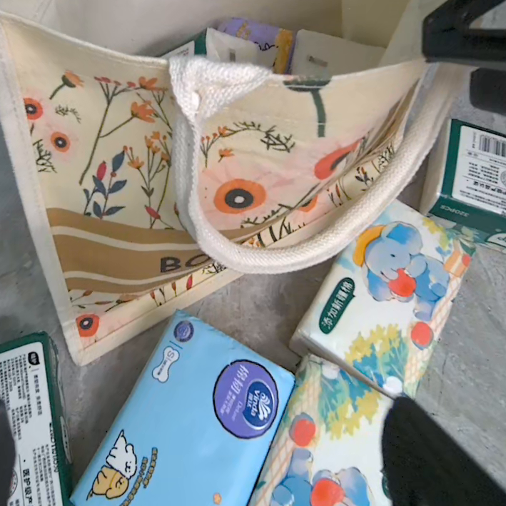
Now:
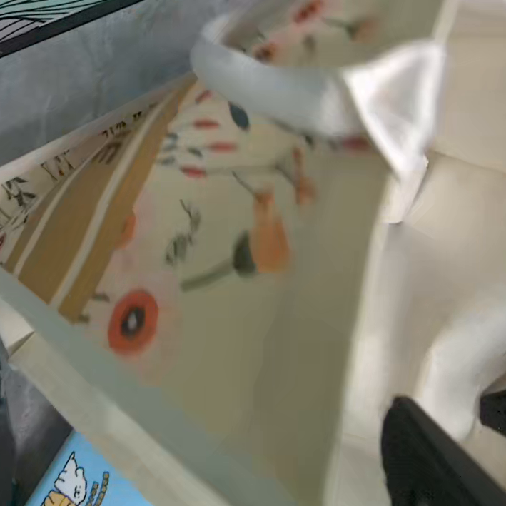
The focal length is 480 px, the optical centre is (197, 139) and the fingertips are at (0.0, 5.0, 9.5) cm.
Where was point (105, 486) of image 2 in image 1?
[154, 460]
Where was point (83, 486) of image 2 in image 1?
[133, 461]
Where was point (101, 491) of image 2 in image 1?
[151, 465]
